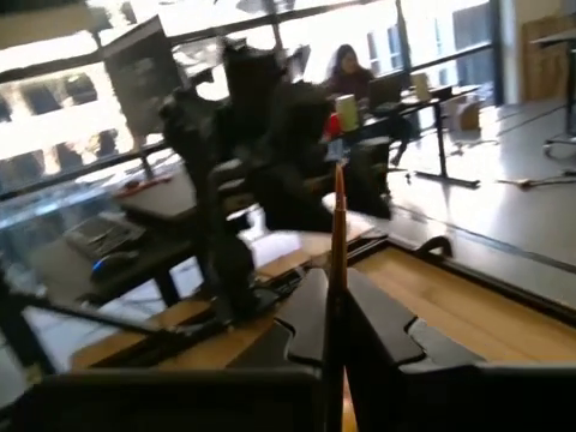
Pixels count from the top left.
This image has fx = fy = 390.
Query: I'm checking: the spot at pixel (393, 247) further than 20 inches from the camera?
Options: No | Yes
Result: Yes
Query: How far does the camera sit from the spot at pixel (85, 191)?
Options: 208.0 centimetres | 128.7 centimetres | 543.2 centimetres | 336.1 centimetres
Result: 336.1 centimetres
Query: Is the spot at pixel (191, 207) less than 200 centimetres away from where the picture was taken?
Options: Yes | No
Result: Yes
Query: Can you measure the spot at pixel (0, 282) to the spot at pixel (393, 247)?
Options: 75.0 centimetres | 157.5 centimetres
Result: 75.0 centimetres
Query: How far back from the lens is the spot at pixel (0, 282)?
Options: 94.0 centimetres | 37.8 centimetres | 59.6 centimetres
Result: 59.6 centimetres
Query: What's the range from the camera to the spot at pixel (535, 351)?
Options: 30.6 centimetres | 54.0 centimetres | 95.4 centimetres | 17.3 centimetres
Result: 54.0 centimetres
